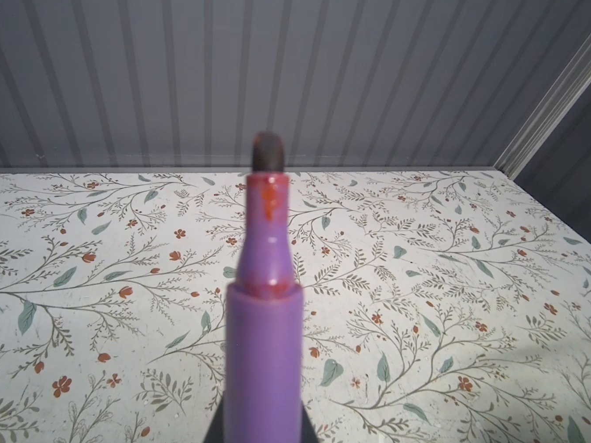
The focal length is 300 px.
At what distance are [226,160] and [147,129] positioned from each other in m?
0.151

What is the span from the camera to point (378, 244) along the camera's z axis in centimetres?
47.9

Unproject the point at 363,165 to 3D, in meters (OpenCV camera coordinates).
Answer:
(0.142, -0.113, 0.681)

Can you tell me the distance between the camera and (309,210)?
50.3cm

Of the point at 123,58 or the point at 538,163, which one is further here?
the point at 538,163

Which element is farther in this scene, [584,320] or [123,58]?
[584,320]

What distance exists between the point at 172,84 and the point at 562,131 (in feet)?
2.565

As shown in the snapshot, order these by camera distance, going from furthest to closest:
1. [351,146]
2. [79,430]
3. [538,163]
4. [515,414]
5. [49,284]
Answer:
[538,163] > [351,146] > [515,414] > [49,284] > [79,430]

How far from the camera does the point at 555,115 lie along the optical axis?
0.704 meters

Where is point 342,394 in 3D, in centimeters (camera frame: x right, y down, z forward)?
(4.6, 16.5, 30.0)

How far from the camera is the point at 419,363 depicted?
1.138 ft

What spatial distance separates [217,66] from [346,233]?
0.318m

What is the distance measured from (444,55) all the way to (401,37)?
0.098 metres

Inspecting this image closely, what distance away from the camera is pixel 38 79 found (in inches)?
15.70

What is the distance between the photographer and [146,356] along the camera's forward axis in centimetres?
27.9

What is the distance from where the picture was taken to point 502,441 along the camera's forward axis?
307 mm

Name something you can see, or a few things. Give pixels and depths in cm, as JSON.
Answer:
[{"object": "purple pen", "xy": [265, 340], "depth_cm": 5.1}]

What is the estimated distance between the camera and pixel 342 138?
2.046 feet
